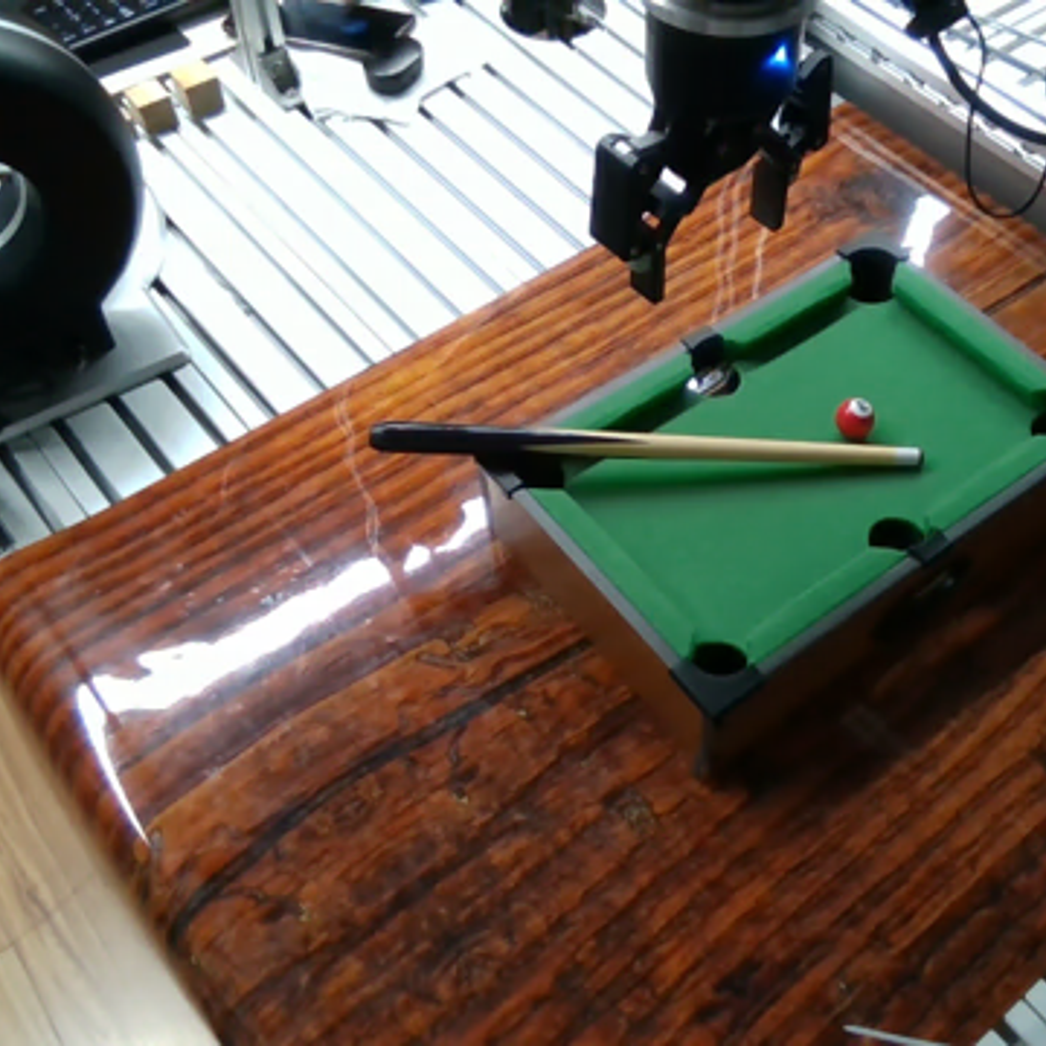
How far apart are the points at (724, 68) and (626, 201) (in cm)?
7.8
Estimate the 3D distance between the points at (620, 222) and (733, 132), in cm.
7.5
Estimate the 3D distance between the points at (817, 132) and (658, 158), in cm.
9.6
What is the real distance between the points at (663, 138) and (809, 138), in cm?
11.1
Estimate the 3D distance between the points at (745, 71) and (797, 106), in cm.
12.0
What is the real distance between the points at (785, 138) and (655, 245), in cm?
8.9
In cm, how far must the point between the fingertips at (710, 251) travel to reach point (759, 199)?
4.4
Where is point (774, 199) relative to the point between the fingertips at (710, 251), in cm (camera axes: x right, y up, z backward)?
3.5, 2.9, -0.2
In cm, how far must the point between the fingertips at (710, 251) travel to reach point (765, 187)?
4.7
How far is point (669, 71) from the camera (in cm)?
62.3
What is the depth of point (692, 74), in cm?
61.7
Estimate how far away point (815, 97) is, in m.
0.70
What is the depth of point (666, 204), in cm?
67.0
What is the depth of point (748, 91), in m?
0.62
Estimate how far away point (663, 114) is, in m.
0.64
